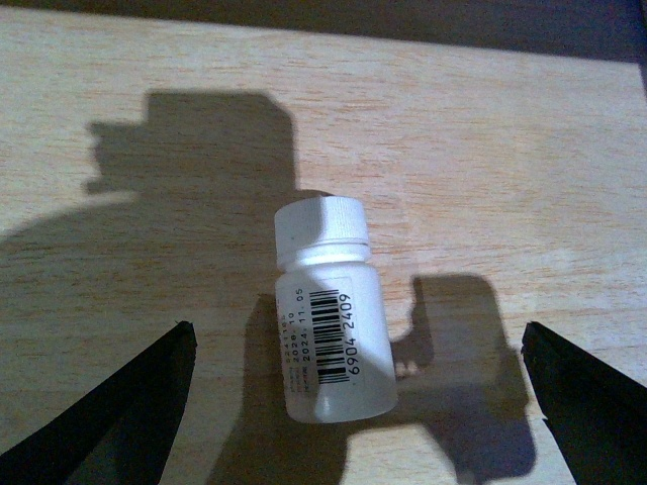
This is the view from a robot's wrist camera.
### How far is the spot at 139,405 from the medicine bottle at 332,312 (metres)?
Roughly 0.045 m in a straight line.

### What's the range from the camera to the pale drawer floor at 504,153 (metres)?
Close to 0.149 m.

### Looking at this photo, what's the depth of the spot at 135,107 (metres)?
It's roughly 0.133 m from the lens.

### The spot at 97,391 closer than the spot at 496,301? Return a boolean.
True

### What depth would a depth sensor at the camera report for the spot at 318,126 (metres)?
Close to 0.141 m.

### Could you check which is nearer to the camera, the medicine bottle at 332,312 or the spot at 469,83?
The medicine bottle at 332,312 is nearer.

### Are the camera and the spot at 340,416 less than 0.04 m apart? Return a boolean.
False

